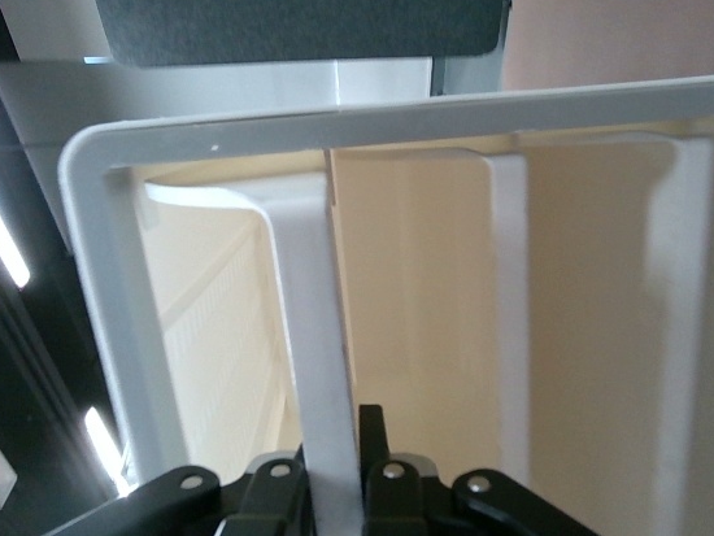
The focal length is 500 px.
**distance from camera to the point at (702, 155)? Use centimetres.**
16.5 cm

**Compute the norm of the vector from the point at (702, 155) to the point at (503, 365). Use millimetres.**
100 mm

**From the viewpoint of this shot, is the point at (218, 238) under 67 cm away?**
yes

